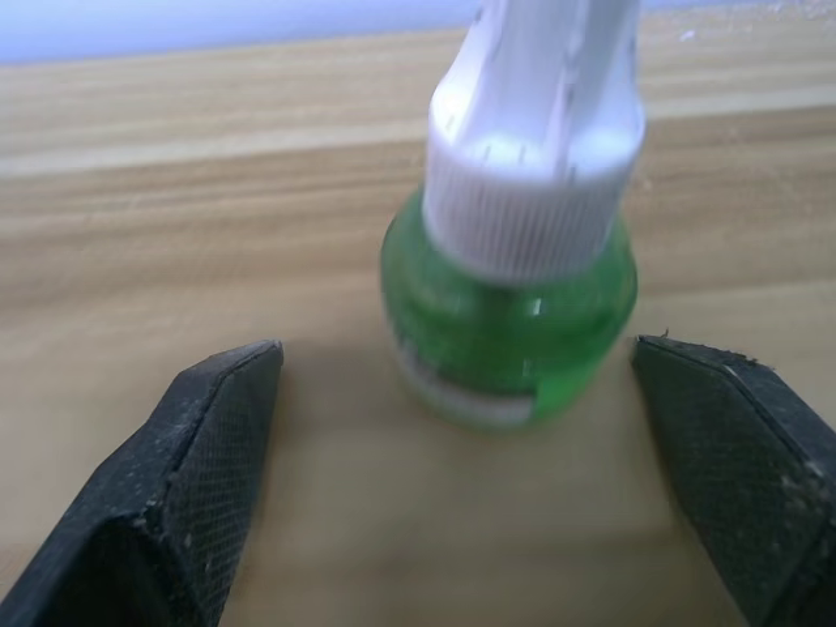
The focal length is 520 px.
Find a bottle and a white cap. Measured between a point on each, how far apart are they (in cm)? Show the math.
Bottle: at (510, 284), depth ≈ 7.4 cm
White cap: at (538, 116), depth ≈ 5.5 cm
Difference in the image plane ≈ 1.7 cm
Depth difference = 7.4 - 5.5 = 1.9 cm
Distance = √(difference in the image plane² + depth difference²) = √(1.7² + 1.9²) = 2.5 cm
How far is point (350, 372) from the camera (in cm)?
10.4
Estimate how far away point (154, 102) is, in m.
0.158
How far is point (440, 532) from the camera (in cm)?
8.6
